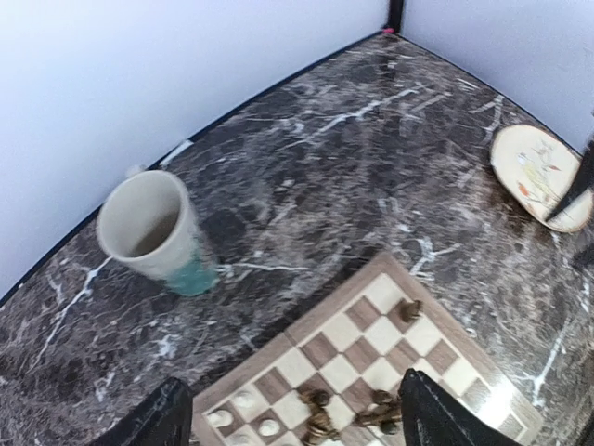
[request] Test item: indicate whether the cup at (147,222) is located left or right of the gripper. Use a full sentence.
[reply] With respect to the fingers, the cup at (147,222) is located on the left.
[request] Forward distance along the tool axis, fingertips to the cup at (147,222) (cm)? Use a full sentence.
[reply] The axial distance from the jaws to the cup at (147,222) is 22.7 centimeters.
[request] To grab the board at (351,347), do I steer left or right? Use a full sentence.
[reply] Horizontally, the board at (351,347) is offset from the gripper to the right.
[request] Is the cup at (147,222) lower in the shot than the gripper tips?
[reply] No.
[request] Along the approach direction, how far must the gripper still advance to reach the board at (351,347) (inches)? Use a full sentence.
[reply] Only counting the approach direction, the board at (351,347) is forward of the fingertip plane by 6.3 inches.
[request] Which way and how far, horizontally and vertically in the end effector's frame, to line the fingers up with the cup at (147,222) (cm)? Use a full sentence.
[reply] Aligning the claw with the cup at (147,222) in the gripper's own frame takes 15.5 centimeters left and 4.0 centimeters down.
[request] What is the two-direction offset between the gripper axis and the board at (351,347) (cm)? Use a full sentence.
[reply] To line the gripper up with the board at (351,347) in its own frame, it should move 5.9 centimeters right and 14.6 centimeters down.
